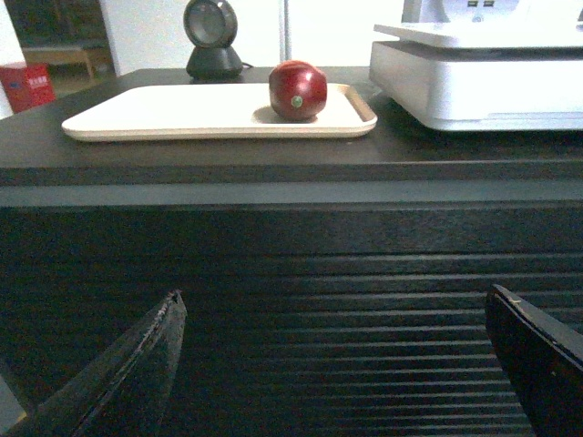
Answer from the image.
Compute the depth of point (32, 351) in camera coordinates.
375 mm.

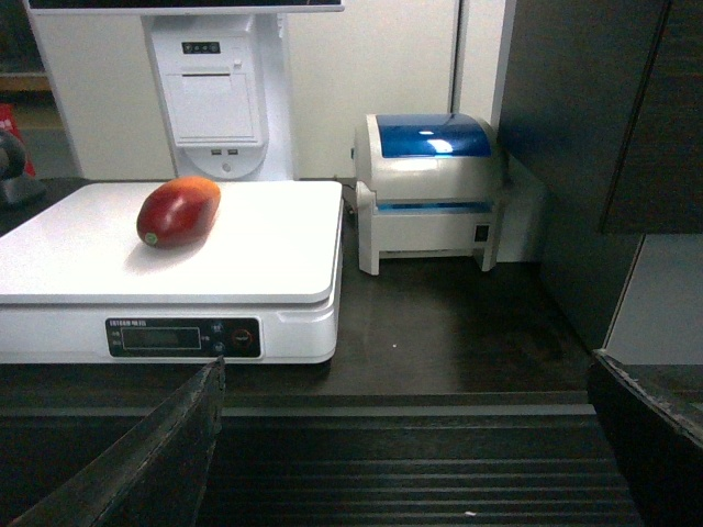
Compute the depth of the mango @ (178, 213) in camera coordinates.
397 mm.

